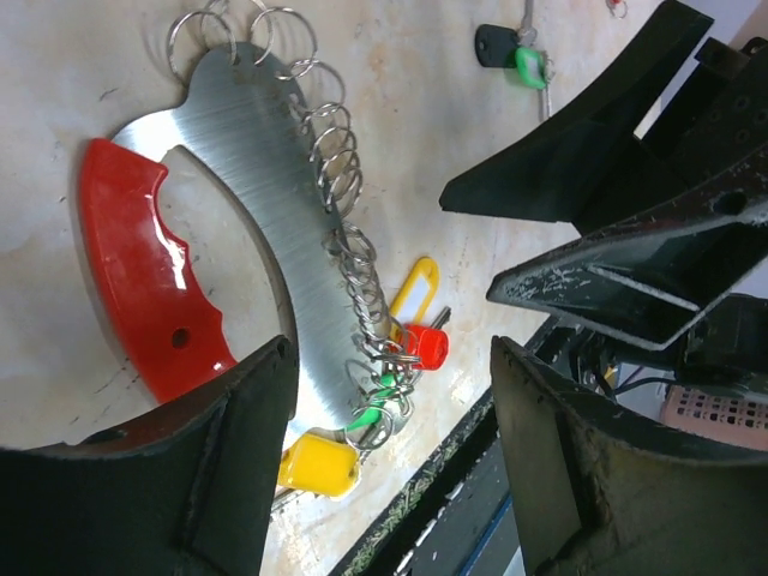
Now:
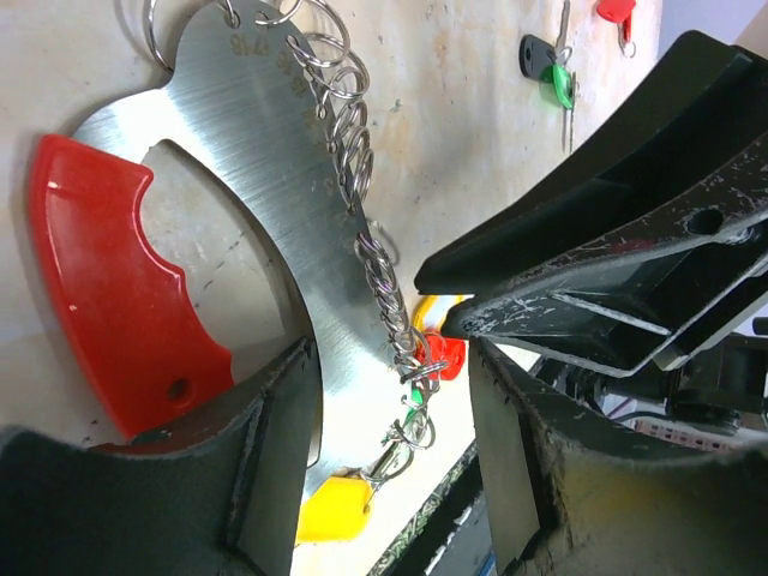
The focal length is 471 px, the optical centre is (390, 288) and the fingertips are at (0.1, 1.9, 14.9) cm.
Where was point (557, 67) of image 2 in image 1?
[521, 51]
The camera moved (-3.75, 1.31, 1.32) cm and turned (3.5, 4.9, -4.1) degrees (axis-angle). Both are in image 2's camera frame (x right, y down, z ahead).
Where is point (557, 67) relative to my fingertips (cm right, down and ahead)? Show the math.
Same point in image 1: (521, 51)
Lens distortion: small
Without the rotation = (521, 51) rotated by (-3.5, -4.9, 4.1) degrees = (490, 98)
Disparity in x = 490 - 557 = -67 px
Pixels from centre = 490 - 390 = 100 px
Depth = (focal length * move right - pixels from centre * move ahead) / disparity = (471 * (-3.75) - 100 * 1.32) / (-67) = (-1766.25 - 132) / (-67) = -1898.25 / (-67) = 28.3 cm
Right of the camera ≈ 10.2 cm
Down from the camera ≈ -13.5 cm
From the fingertips = (right, down, depth) - fingertips = (10.2, -13.5, 28.3) - (0.1, 1.9, 14.9) = (10.1, -15.4, 13.4) cm
Would the fingertips close on that exact spot? no
